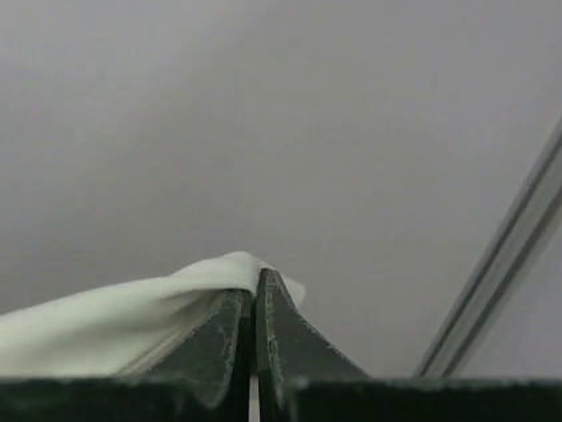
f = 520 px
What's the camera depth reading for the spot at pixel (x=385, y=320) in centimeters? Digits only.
54.1
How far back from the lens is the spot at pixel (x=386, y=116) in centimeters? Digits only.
40.7
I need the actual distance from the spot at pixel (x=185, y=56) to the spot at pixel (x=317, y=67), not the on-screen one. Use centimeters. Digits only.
9.7
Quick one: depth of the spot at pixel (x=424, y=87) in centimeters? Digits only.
39.3
